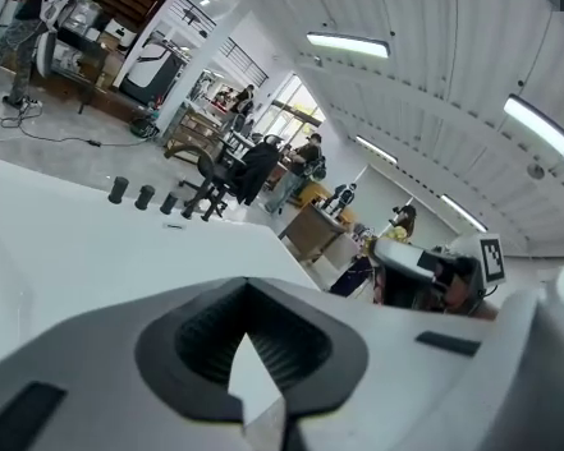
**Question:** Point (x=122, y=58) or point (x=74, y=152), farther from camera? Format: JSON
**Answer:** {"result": "point (x=122, y=58)"}

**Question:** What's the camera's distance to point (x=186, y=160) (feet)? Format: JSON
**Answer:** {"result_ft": 8.2}

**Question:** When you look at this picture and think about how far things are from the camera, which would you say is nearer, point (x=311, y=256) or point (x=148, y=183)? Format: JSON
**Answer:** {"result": "point (x=148, y=183)"}

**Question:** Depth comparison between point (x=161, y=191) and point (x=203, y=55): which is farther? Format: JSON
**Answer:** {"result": "point (x=203, y=55)"}

